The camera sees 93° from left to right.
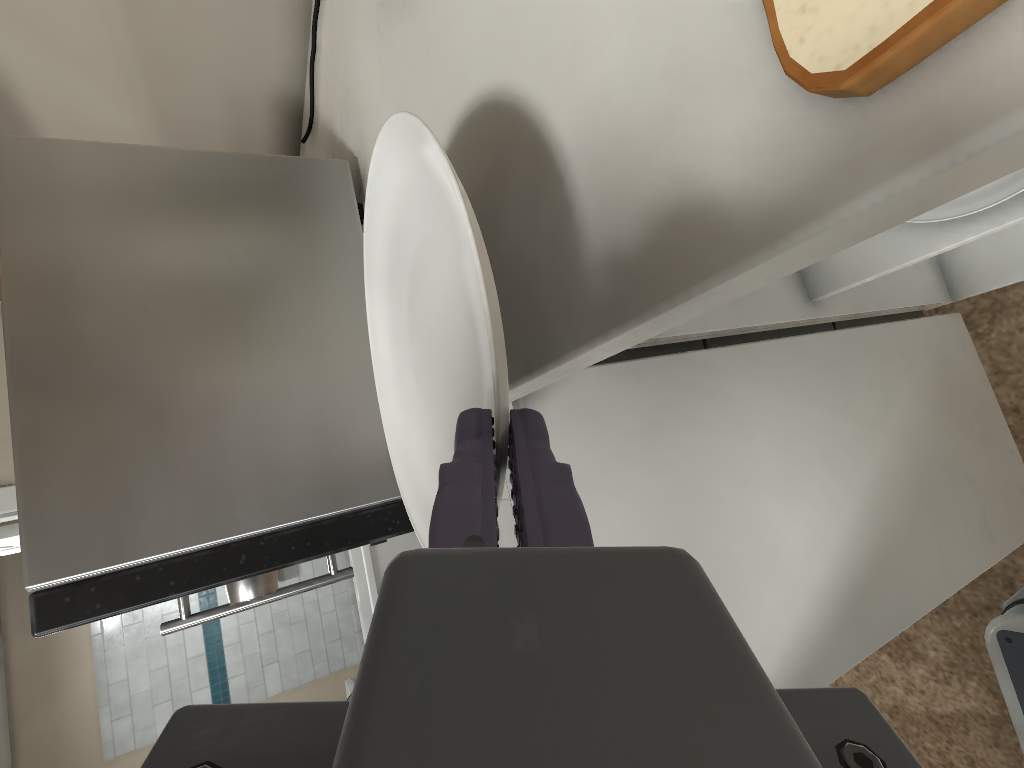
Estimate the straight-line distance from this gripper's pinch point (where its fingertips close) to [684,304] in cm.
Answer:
7.9

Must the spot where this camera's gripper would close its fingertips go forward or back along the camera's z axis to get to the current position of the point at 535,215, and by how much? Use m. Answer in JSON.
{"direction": "forward", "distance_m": 0.074}

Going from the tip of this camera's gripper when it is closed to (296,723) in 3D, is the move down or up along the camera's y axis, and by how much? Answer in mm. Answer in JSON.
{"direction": "down", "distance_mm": 21}

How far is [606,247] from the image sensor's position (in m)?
0.199

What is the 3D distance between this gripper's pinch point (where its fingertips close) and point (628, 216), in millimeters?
95

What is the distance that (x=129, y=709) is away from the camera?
293.7cm

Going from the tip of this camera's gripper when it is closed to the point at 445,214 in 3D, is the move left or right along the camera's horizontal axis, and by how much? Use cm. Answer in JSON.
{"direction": "left", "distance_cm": 2.2}

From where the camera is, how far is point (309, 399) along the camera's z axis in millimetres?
443

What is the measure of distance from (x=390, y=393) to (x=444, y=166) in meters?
0.177

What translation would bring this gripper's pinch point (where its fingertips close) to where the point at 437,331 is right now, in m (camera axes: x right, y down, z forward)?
(-0.031, -0.040, 0.060)

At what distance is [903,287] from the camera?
66.1 cm

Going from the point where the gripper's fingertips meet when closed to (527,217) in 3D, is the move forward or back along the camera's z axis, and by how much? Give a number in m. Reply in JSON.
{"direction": "forward", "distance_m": 0.081}

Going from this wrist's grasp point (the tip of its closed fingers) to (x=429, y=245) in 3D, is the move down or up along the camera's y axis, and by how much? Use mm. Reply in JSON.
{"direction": "up", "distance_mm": 78}

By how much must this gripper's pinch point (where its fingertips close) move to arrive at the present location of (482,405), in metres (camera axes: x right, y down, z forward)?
(-0.007, -0.008, 0.020)

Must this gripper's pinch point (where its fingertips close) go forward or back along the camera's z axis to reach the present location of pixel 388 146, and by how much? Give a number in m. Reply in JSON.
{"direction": "forward", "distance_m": 0.048}

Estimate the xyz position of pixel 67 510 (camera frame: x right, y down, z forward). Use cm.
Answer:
(-32.1, 9.1, 35.4)

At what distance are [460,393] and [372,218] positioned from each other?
123 mm

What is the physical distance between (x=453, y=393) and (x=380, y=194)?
11.3cm

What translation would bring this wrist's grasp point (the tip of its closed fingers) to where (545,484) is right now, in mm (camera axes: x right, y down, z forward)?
(12, 8, -49)

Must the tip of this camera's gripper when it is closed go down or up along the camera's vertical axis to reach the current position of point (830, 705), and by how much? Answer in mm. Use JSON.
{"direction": "down", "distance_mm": 21}
